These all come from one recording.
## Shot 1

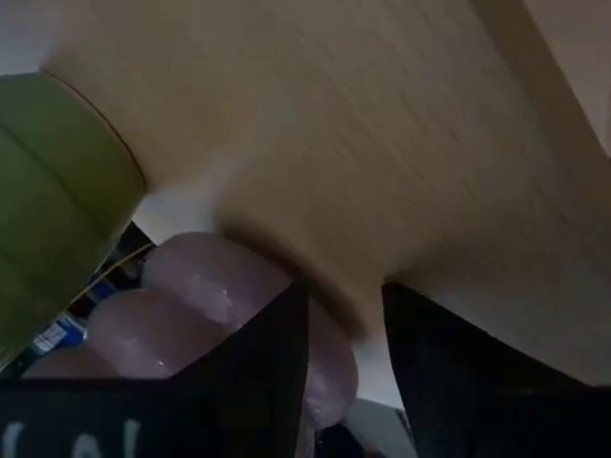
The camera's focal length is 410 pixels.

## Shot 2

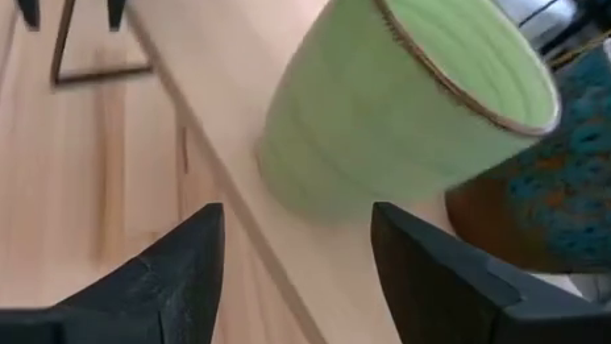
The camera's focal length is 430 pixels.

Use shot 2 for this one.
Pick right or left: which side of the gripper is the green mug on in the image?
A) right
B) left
A)
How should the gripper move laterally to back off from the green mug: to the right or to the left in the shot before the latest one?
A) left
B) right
B)
